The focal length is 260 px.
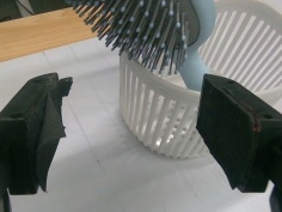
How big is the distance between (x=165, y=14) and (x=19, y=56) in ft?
0.792

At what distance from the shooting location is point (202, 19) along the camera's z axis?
0.136 metres

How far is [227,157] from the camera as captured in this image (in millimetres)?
95

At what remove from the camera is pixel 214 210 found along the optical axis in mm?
211

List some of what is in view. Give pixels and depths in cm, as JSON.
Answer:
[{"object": "brush", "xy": [144, 7], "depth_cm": 12.2}]

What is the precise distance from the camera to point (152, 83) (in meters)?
0.165

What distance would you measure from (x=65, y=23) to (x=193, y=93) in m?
0.265

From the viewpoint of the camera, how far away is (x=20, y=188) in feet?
0.263

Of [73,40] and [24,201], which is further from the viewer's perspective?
[73,40]

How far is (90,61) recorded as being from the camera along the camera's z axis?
29.2 centimetres

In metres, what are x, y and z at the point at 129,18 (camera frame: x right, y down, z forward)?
(-0.006, -0.043, 0.127)

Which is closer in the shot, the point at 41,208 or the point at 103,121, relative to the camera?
the point at 41,208

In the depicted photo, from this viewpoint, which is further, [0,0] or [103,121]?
[0,0]

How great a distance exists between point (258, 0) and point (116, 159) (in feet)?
0.591

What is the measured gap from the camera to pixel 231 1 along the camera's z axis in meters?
0.230

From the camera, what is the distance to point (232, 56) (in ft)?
0.861

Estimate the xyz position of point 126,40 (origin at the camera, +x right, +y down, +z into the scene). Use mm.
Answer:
(-8, -36, 143)

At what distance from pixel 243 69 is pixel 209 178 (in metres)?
0.110
